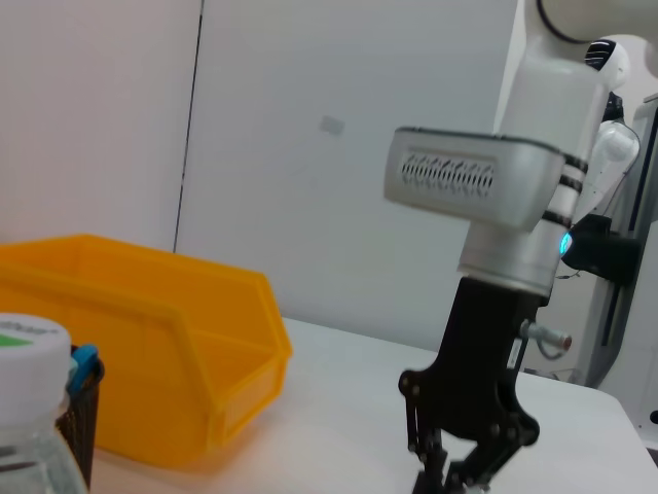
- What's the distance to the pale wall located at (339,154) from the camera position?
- 0.819 meters, roughly.
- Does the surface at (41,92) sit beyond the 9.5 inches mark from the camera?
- Yes
